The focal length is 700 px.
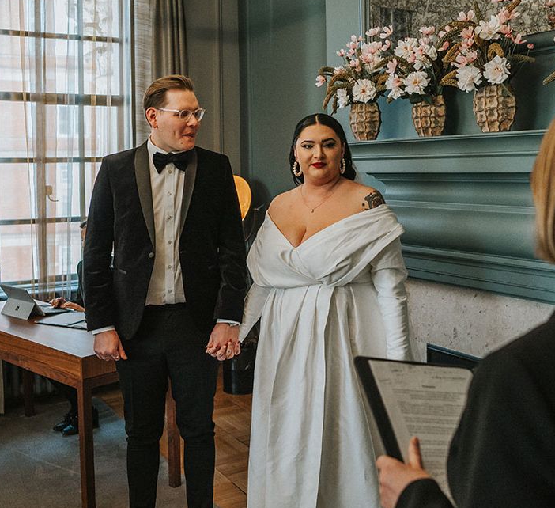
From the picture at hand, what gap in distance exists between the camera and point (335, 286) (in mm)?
2372

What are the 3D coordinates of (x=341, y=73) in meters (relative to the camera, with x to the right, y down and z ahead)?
(0.29, -0.80, 3.12)

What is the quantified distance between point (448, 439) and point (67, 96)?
3.89m

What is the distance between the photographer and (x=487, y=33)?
2.51 metres

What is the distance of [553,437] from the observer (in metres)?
0.71

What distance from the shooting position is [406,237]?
10.3 feet

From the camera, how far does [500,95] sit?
253 centimetres

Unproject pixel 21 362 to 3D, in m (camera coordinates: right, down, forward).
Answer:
(-1.13, 0.48, 3.08)

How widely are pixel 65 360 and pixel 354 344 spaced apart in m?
1.19

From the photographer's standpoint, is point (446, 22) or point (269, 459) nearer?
point (269, 459)

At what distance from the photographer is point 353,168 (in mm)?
2535

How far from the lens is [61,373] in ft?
9.30

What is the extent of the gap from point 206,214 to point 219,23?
2905 mm

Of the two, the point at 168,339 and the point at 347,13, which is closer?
the point at 168,339

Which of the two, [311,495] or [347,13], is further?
[347,13]

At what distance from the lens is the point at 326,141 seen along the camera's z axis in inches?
94.3

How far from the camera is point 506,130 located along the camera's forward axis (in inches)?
102

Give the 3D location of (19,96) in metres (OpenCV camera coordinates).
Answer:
(-1.55, -0.95, 4.21)

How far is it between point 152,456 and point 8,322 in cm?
131

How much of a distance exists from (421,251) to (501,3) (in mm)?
1057

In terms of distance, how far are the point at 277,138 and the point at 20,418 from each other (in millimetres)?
2374
